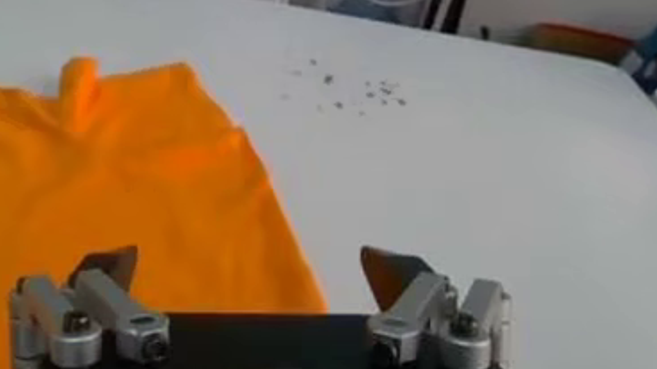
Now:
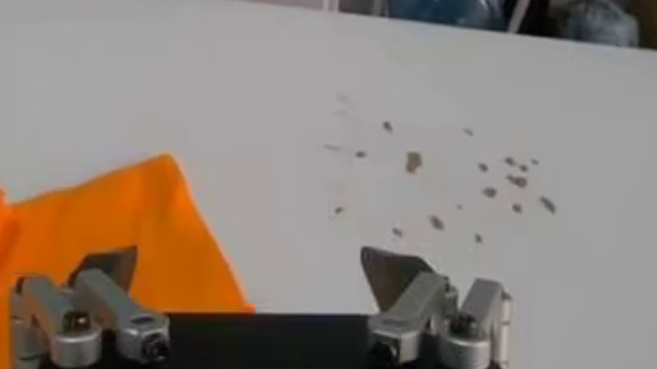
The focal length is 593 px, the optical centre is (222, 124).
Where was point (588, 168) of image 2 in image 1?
[427, 91]
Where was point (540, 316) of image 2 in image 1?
[389, 147]
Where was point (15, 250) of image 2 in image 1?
[96, 101]
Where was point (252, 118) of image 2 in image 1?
[231, 53]
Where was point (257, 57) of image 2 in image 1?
[233, 23]
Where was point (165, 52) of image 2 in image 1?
[173, 16]
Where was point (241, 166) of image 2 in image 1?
[225, 74]
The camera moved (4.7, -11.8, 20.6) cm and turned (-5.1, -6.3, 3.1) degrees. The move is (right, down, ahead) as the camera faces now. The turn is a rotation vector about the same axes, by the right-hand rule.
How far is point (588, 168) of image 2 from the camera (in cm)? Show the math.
Match in image 1: (427, 91)
Lens distortion: small
With the camera's turn undone = (427, 91) rotated by (5.1, 6.3, -3.1) degrees = (502, 21)
Parallax in y = 21 - 168 = -147 px
Pixels from centre = 21 - 124 = -103 px
Depth = (focal length * move down - pixels from centre * move ahead) / parallax = (593 * (-11.8) - (-103) * 20.6) / (-147) = (-6997.4 - (-2121.8)) / (-147) = -4875.6 / (-147) = 33.2 cm
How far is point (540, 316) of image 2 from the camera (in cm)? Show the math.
Match in image 1: (389, 147)
Lens distortion: small
With the camera's turn undone = (389, 147) rotated by (5.1, 6.3, -3.1) degrees = (462, 83)
Parallax in y = 83 - 316 = -233 px
Pixels from centre = 83 - 124 = -41 px
Depth = (focal length * move down - pixels from centre * move ahead) / parallax = (593 * (-11.8) - (-41) * 20.6) / (-233) = (-6997.4 - (-844.6)) / (-233) = -6152.8 / (-233) = 26.4 cm
